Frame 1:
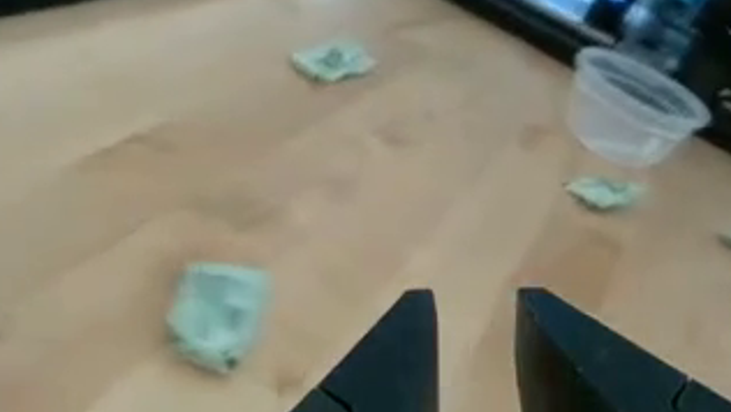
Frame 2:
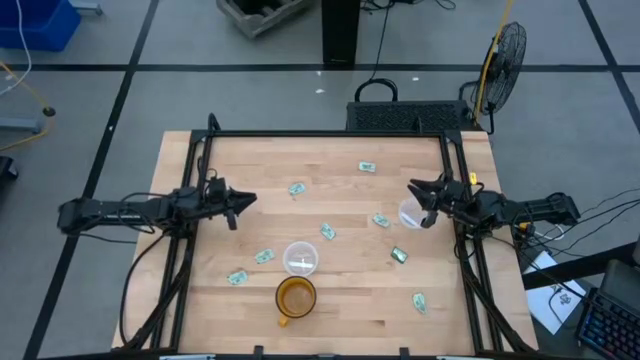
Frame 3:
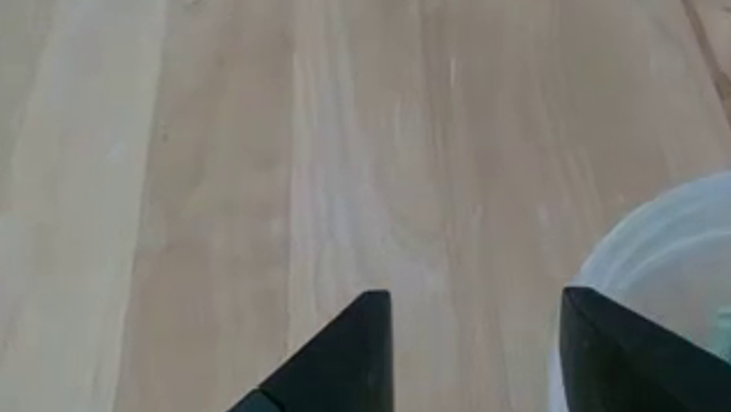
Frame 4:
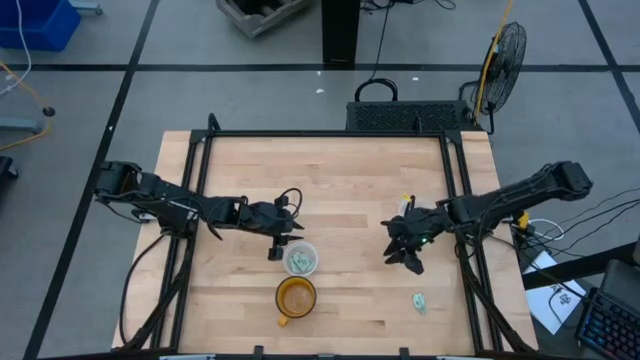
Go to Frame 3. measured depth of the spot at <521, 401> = 19 cm
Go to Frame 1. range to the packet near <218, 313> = 28 cm
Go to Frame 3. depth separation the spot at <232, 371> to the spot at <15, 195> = 4 cm
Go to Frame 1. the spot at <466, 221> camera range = 41 cm
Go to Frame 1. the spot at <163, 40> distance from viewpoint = 45 cm
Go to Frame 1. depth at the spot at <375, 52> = 55 cm
